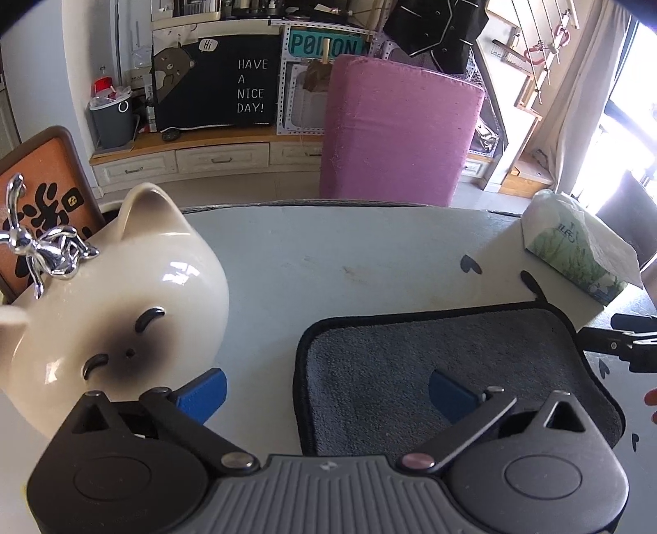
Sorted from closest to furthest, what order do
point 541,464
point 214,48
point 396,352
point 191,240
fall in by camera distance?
point 541,464, point 191,240, point 396,352, point 214,48

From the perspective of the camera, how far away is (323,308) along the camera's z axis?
241mm

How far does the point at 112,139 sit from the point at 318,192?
1.16m

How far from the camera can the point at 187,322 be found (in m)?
0.15

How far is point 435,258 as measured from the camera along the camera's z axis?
294 mm

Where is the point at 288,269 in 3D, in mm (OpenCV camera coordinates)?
(-33, -25, 258)

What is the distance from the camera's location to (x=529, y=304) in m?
0.27

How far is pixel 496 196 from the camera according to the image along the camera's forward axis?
73.61 inches

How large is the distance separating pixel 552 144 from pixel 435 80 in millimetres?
1677

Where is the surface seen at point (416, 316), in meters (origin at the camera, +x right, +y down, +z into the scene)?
(0.073, 0.014, 0.242)

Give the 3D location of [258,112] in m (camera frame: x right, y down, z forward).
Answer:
(-0.334, -0.910, 1.272)

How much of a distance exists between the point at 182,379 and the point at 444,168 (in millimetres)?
1562

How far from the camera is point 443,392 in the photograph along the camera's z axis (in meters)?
0.12

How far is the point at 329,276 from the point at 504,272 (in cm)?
20.2

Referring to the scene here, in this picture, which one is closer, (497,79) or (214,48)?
(214,48)

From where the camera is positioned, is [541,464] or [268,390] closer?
[541,464]

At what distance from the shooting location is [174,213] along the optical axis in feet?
0.47

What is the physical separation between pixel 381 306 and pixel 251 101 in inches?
55.68

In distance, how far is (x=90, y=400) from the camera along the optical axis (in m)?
0.07

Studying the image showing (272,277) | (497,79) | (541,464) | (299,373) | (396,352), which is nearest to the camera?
(541,464)

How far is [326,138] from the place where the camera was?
1.21 metres

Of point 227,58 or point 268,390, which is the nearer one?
point 268,390

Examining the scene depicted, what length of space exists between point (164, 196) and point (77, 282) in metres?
0.06
